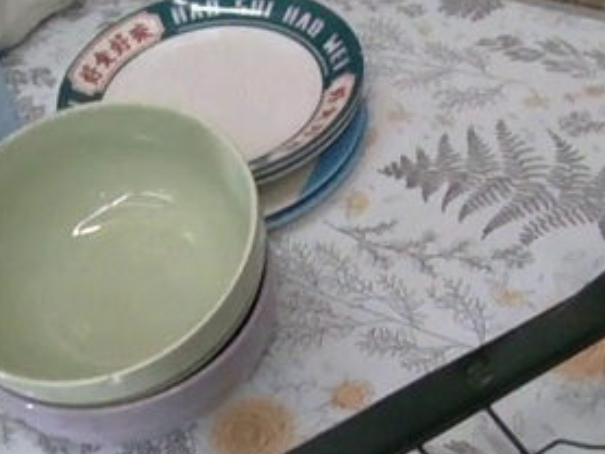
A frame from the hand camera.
depth of the lavender bowl at pixel (186,389)
Use m. Number only. Answer: 0.368
Tell me how far into the scene the pale green bowl at pixel (94,248) sits, measured from the camera. Use m. Number only. Answer: 0.448
Pixel (577,407) — depth? Use m. Number only. Answer: 0.414
Looking at this photo, what's the depth of pixel (553,359)? Use m. Number only. Answer: 0.388
Figure out whether pixel (601,127) or pixel (375,385) is nearer the camera. Answer: pixel (375,385)
Along the viewing direction, how far away is pixel (181,170)? Use m. Number only. Answer: 0.433
Compared with pixel (240,339), is pixel (329,266) farther from the camera? Answer yes or no. Answer: yes
what's the real distance the pale green bowl at pixel (94,248) to pixel (553,359)
Use m. Number only. Answer: 0.237
